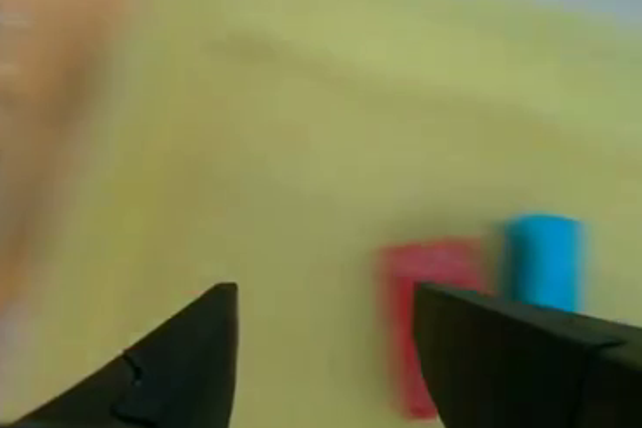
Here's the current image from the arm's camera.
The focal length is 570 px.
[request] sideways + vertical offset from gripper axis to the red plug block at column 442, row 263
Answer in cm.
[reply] Right: 5 centimeters / down: 3 centimeters
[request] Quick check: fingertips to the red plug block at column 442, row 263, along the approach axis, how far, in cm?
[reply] 9 centimeters
